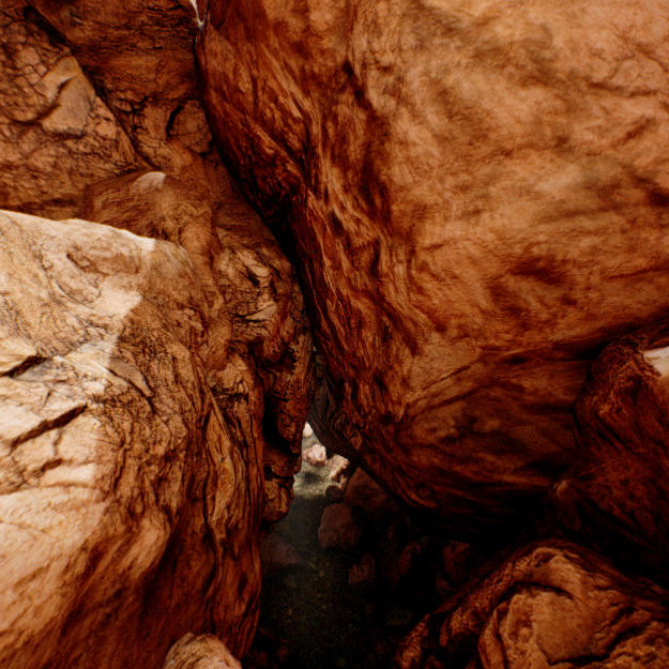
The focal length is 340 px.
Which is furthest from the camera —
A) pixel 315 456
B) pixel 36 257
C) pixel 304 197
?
pixel 315 456

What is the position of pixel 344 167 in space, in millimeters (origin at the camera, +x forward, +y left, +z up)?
(9869, -276, 4788)

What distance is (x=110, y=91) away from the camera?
12925mm

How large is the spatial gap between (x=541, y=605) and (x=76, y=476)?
8772 mm

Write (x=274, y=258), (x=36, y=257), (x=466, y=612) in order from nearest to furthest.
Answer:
1. (x=36, y=257)
2. (x=466, y=612)
3. (x=274, y=258)

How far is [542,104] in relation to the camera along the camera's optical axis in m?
6.93

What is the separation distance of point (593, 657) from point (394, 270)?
9012mm

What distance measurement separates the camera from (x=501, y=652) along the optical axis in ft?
22.1

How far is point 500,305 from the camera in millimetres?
8675

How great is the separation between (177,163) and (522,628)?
18568 millimetres

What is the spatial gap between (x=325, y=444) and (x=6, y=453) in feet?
63.5

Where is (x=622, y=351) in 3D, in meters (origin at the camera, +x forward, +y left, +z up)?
(8.40, -7.03, -0.42)

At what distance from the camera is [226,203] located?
17.0 m

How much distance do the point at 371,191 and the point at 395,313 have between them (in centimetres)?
350

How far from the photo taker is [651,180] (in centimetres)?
753

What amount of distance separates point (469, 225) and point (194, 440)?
7.82 metres

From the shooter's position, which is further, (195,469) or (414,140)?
(414,140)

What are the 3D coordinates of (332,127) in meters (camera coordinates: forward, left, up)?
(10.10, 0.06, 6.06)

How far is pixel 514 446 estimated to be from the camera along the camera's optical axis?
10061 millimetres

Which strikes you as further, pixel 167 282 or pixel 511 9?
pixel 167 282

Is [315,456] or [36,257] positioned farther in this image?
[315,456]

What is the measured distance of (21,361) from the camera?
521cm

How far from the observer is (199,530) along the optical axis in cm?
669
